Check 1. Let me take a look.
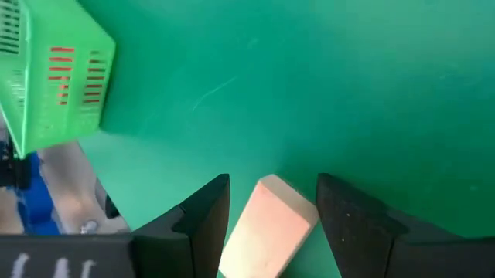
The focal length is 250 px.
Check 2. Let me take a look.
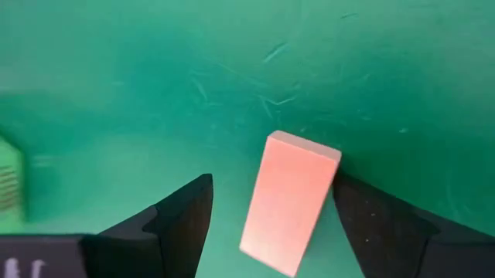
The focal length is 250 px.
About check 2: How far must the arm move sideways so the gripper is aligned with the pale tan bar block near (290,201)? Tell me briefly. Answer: 9 millimeters to the right, roughly.
